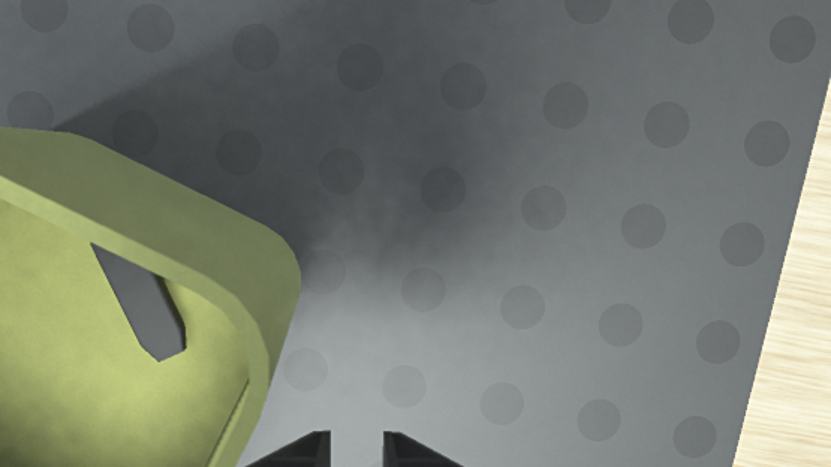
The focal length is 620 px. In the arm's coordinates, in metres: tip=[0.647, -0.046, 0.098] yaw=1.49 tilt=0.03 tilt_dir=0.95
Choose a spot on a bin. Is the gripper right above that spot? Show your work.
Bin: pixel (47, 346)
Going straight down, the gripper lands at: (352, 361)
Offset right in the image ~ -0.084 m
Offset up in the image ~ 0.005 m
Image right, in the arm's axes = (cos(yaw), sin(yaw)) = (cos(1.49), sin(1.49)) = (0.081, 0.997)
Image up, in the arm's axes = (-sin(yaw), cos(yaw)) = (-0.997, 0.081)
Move = offset right * image right + offset up * image up = -0.084 * (0.081, 0.997) + 0.005 * (-0.997, 0.081) = (-0.012, -0.083) m
Target = tip + move = (0.647, -0.046) + (-0.012, -0.083) = (0.635, -0.129) m
Distance to move = sqrt((-0.012)**2 + (-0.083)**2) = 0.084 m
Lined up (within 0.02 m)? 0.084 >= 0.02, so no
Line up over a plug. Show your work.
Plug: pixel (144, 304)
Going straight down, the gripper lands at: (352, 361)
Offset right in the image ~ -0.055 m
Offset up in the image ~ 0.019 m
Image right, in the arm's axes = (cos(yaw), sin(yaw)) = (cos(1.49), sin(1.49)) = (0.081, 0.997)
Image up, in the arm's axes = (-sin(yaw), cos(yaw)) = (-0.997, 0.081)
Move = offset right * image right + offset up * image up = -0.055 * (0.081, 0.997) + 0.019 * (-0.997, 0.081) = (-0.023, -0.053) m
Target = tip + move = (0.647, -0.046) + (-0.023, -0.053) = (0.624, -0.099) m
Distance to move = sqrt((-0.023)**2 + (-0.053)**2) = 0.058 m
Lined up already (within 0.02 m)? 0.058 >= 0.02, so no
